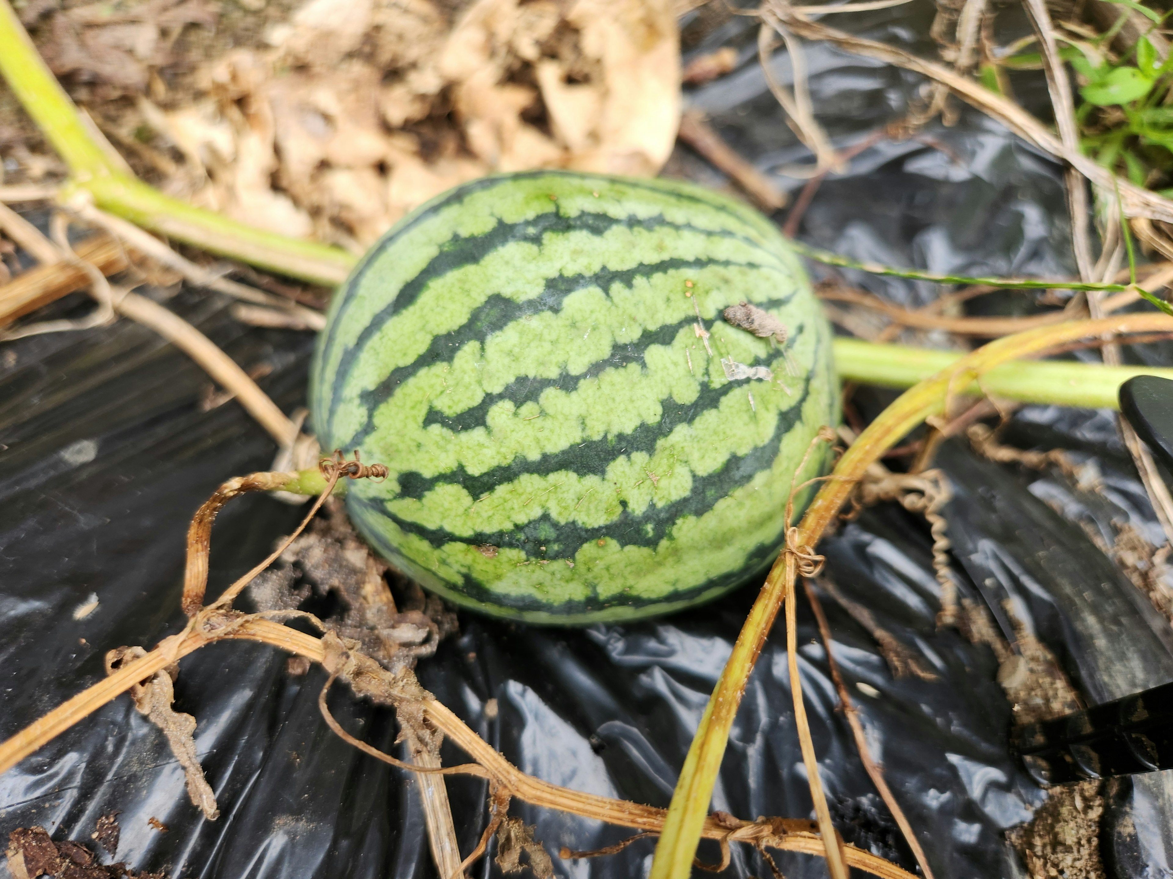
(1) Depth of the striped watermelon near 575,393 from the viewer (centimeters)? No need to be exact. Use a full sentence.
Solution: From the viewpoint of this photo, the striped watermelon near 575,393 is 21 cm away.
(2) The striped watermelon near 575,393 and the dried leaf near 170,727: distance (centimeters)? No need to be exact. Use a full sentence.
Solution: Between the striped watermelon near 575,393 and the dried leaf near 170,727, the distance is 13 cm.
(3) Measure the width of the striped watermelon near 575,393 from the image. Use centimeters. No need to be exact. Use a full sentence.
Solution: Width-wise, the striped watermelon near 575,393 comes in at 14 cm.
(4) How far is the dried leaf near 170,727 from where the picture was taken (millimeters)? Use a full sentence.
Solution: From the viewpoint of this photo, the dried leaf near 170,727 is 206 mm away.
